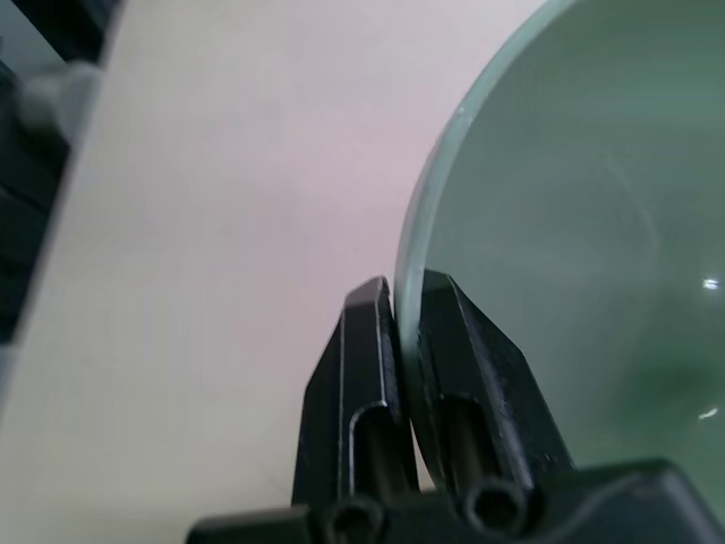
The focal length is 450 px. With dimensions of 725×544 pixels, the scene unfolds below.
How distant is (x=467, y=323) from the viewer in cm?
6.9

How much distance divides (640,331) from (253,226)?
13.4 centimetres

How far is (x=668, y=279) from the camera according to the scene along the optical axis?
5.20 inches

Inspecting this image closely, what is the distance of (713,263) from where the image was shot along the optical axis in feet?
0.427

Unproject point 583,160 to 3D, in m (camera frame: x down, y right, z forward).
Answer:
(-0.028, 0.057, 0.111)

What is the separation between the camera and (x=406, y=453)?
2.50 inches

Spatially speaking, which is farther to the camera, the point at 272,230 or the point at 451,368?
the point at 272,230

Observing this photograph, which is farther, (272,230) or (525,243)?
(272,230)

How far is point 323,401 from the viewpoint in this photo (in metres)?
0.065

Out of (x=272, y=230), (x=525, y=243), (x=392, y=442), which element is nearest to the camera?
(x=392, y=442)

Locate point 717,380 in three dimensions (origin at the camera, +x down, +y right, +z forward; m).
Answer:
(0.032, 0.105, 0.129)

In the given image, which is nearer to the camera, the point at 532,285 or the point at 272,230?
the point at 532,285

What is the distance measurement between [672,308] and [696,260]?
16 mm

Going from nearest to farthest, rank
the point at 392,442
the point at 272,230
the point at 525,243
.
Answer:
the point at 392,442 < the point at 525,243 < the point at 272,230

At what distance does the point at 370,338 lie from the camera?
70 mm

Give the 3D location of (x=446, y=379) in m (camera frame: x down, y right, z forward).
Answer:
(0.015, 0.013, 0.064)

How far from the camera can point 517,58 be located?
65 mm

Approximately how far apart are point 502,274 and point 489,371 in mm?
51

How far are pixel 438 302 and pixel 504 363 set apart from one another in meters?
0.014

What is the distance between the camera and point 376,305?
0.244 feet

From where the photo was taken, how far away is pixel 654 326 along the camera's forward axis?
133 millimetres
